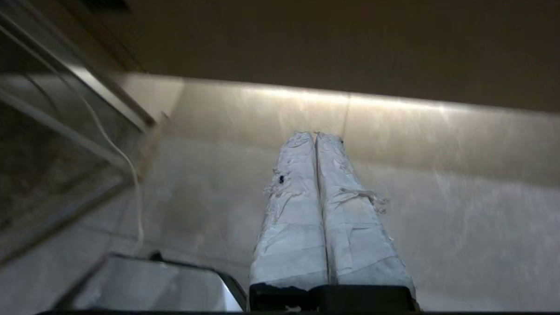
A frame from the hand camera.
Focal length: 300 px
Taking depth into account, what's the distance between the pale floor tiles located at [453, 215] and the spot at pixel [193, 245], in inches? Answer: 26.7 in
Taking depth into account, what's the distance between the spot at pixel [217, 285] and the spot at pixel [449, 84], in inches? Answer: 22.9 in
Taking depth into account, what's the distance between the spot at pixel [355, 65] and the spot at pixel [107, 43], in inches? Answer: 23.0 in
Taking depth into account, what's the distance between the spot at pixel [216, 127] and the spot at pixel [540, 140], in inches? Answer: 35.9 in
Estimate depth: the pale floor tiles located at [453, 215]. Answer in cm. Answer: 72.2 cm
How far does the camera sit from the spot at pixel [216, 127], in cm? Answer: 97.2 cm
